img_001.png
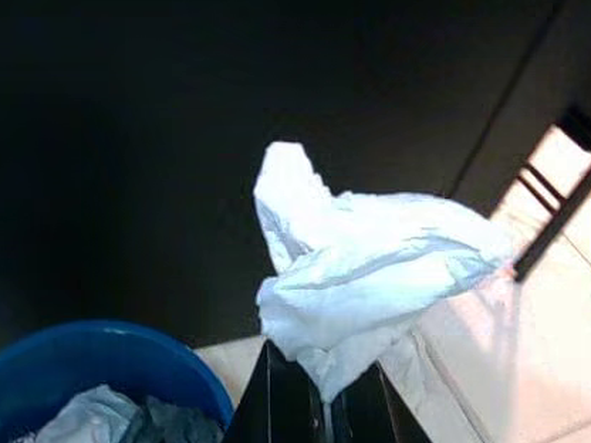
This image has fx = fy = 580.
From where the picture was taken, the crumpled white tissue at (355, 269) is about 77 mm away.
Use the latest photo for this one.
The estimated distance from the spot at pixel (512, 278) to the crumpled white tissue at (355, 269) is 1201 mm.
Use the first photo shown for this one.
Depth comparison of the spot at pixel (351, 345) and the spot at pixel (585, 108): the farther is the spot at pixel (585, 108).
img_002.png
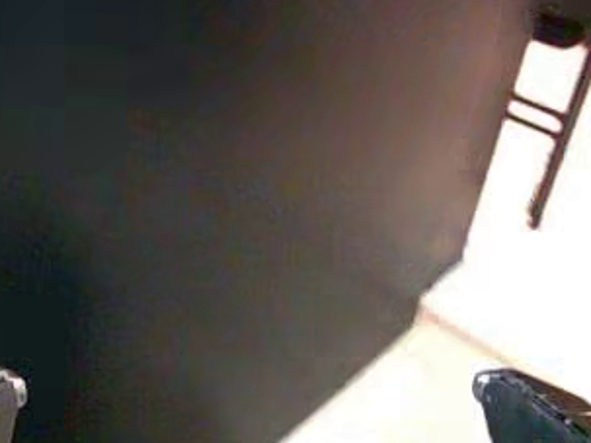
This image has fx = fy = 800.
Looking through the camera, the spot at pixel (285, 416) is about 947 mm away.
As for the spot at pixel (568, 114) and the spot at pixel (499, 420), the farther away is the spot at pixel (568, 114).
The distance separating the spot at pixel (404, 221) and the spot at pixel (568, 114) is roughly 408 mm.
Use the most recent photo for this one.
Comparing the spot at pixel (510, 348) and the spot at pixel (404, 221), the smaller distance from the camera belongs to the spot at pixel (404, 221).
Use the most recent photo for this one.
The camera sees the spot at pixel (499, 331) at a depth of 1136 mm.
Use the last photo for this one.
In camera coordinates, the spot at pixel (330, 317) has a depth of 906 mm.
